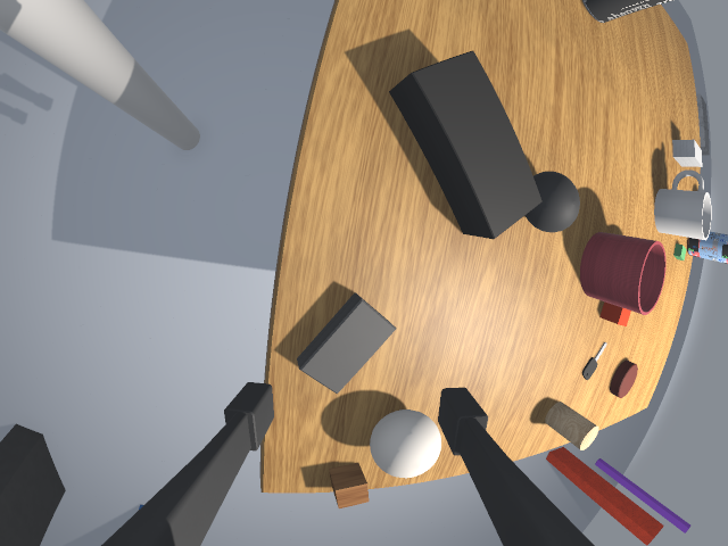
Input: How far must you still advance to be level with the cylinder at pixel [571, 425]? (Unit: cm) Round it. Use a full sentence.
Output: Depth-wise, along the approach, the cylinder at pixel [571, 425] lies in front of the fingers by 16cm.
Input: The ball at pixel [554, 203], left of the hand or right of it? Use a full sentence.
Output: In this image, the ball at pixel [554, 203] sits on the gripper's right.
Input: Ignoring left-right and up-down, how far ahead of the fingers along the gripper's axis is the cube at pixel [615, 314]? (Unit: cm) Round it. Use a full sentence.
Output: Along where the gripper points, the separation between its tips and the cube at pixel [615, 314] is 17cm.
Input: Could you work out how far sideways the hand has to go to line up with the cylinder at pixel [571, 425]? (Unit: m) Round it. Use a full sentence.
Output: The lateral move that lines the hand up with the cylinder at pixel [571, 425] is 0.24m to the right.
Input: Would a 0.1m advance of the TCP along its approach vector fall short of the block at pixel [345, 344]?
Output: no
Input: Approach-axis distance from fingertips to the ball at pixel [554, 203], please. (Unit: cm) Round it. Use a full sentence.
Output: Looking down the gripper's axis, the fingertips are behind the ball at pixel [554, 203] by 9cm.
